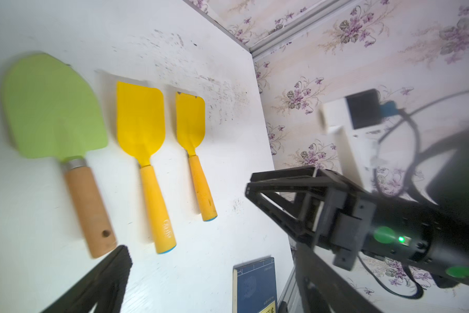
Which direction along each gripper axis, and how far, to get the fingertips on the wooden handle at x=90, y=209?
4.7 inches left; 1.2 inches down; 2.5 inches forward
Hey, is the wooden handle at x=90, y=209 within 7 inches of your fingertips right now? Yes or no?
yes
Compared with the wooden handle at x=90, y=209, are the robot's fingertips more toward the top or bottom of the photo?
bottom
